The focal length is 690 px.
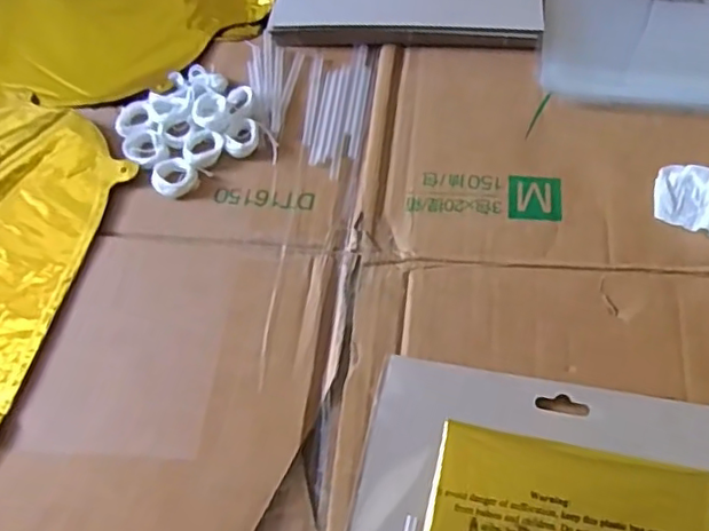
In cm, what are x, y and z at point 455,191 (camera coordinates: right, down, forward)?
(6.6, -4.7, 43.4)

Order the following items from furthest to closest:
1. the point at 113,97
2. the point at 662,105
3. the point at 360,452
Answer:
the point at 113,97
the point at 662,105
the point at 360,452

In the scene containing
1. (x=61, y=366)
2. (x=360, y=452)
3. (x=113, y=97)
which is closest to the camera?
(x=360, y=452)

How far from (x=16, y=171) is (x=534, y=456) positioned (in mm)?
370

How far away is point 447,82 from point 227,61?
0.530 ft

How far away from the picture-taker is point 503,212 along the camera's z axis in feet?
1.381

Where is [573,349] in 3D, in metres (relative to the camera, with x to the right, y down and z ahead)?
(0.123, 0.047, 0.374)

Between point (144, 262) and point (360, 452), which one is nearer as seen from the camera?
point (360, 452)

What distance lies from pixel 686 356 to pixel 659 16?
0.272 metres

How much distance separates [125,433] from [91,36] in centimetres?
30.6

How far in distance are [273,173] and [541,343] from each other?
20.6 centimetres

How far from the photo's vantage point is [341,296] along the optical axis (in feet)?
1.343

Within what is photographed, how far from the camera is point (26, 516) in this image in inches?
14.70

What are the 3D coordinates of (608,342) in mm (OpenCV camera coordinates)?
(144, 44, 373)

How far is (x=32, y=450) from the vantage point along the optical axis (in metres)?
0.389

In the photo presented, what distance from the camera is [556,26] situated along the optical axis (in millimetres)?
483

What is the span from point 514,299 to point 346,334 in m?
0.099

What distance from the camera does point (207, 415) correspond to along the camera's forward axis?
38.7 centimetres

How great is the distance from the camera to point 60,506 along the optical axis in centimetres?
37.4

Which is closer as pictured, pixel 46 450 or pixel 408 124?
pixel 46 450

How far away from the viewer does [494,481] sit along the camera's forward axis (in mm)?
342

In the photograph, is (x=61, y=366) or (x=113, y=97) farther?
(x=113, y=97)

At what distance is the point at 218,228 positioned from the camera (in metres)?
0.444
